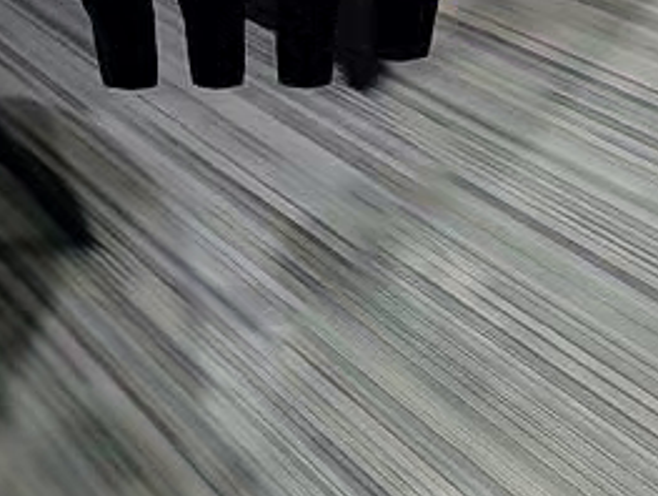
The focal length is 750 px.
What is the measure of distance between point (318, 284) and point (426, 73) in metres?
0.28

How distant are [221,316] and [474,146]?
31.0 centimetres

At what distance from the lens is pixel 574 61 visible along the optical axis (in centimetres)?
81.9

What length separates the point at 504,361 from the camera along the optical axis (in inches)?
27.14

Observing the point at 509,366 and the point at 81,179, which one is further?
the point at 81,179

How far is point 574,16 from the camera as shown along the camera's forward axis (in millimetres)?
852

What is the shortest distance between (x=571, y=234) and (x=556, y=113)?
139 mm

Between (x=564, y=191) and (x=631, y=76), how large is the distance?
6.25 inches

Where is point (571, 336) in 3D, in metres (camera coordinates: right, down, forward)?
(0.207, 0.073, 0.691)

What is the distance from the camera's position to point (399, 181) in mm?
783

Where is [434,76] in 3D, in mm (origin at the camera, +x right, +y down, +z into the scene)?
(117, -193, 839)

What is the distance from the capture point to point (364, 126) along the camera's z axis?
0.82m

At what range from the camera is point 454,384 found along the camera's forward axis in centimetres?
68.8

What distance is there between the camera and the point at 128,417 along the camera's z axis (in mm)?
712

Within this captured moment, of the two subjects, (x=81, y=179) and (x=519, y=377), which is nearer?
(x=519, y=377)

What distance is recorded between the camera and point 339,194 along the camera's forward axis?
2.578 ft

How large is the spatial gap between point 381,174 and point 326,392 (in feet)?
0.76

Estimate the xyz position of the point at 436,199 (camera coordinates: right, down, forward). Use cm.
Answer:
(10.6, -5.1, 76.7)

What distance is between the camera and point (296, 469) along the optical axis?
675 millimetres

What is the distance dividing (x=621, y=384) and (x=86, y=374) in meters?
0.48
